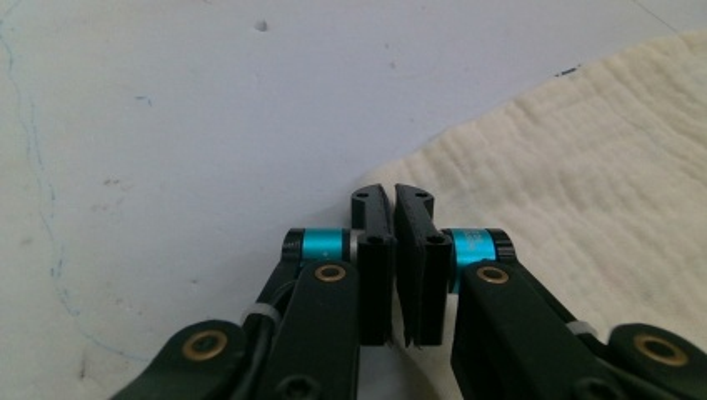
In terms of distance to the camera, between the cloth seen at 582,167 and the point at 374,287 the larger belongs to the cloth seen at 582,167.
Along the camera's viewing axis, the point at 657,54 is 18 cm out.
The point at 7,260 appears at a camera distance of 10 cm.
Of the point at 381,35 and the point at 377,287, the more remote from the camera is the point at 381,35.
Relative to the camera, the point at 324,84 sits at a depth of 14 cm.
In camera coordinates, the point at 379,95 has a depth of 14 cm.
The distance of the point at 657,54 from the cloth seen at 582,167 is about 9 cm.
